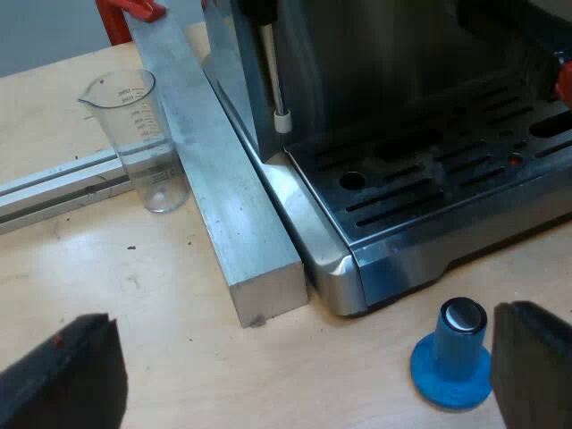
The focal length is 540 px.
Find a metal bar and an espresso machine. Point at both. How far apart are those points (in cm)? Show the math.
Metal bar: at (223, 206), depth ≈ 39.7 cm
Espresso machine: at (401, 54), depth ≈ 40.6 cm
Gap across the image ≈ 17.4 cm
Depth gap = 40.6 - 39.7 = 0.9 cm
Straight-line distance = √(gap across the image² + depth gap²) = √(17.4² + 0.9²) = 17.4 cm
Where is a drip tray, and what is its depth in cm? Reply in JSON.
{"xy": [393, 255], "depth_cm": 34.9}
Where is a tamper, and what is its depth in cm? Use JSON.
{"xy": [451, 357], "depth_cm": 30.7}
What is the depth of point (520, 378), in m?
0.107
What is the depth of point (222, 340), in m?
0.381
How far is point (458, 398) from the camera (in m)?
0.320
